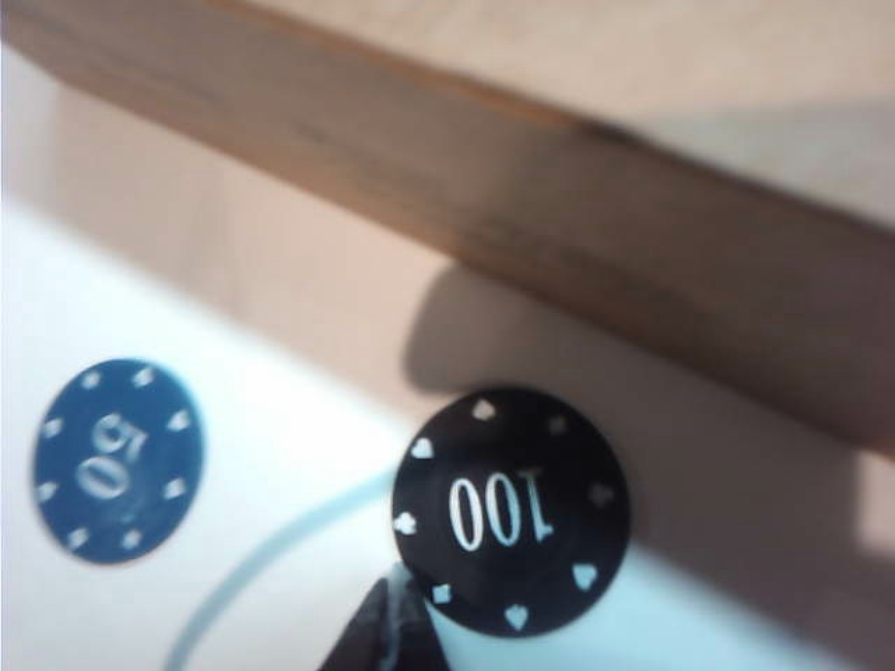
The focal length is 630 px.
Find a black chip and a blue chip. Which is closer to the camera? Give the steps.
Black chip: at (511, 509), depth ≈ 10.3 cm
Blue chip: at (119, 439), depth ≈ 12.5 cm
Comparison: 10.3 < 12.5
Closer to the camera: black chip
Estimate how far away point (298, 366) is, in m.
0.12
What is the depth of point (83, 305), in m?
0.13
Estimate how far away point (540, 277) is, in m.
0.09
